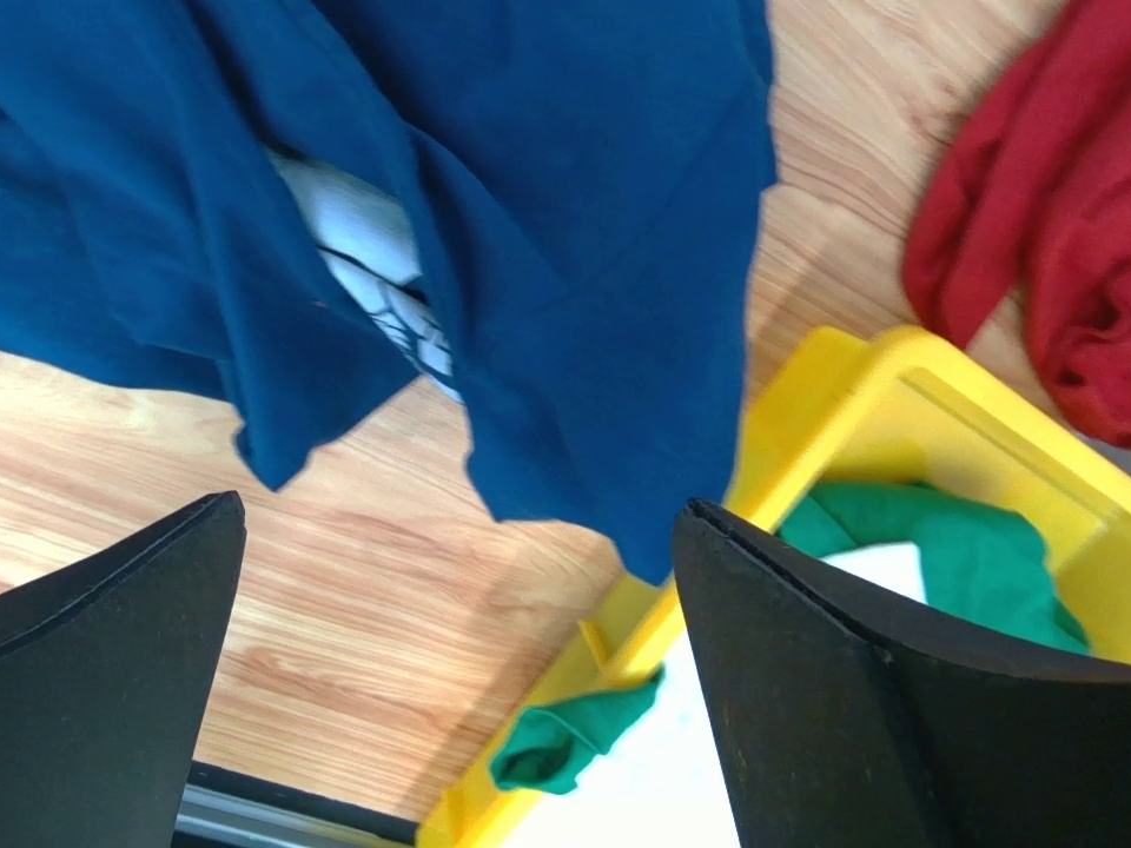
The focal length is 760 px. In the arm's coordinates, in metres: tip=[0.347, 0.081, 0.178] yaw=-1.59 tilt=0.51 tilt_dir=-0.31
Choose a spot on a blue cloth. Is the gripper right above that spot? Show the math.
Blue cloth: at (45, 204)
Going straight down, the gripper lands at: (411, 363)
Gap right in the image ~ -0.111 m
Gap up in the image ~ 0.047 m
Image right, in the arm's axes = (cos(yaw), sin(yaw)) = (cos(-1.59), sin(-1.59)) = (-0.019, -1.000)
Image up, in the arm's axes = (-sin(yaw), cos(yaw)) = (1.000, -0.019)
Move = gap right * image right + gap up * image up = -0.111 * (-0.019, -1.000) + 0.047 * (1.000, -0.019) = (0.049, 0.110) m
Target = tip + move = (0.347, 0.081) + (0.049, 0.110) = (0.396, 0.191) m
Length of the move = sqrt(0.049**2 + 0.110**2) = 0.120 m
Lined up (within 0.02 m)? 0.120 >= 0.02, so no
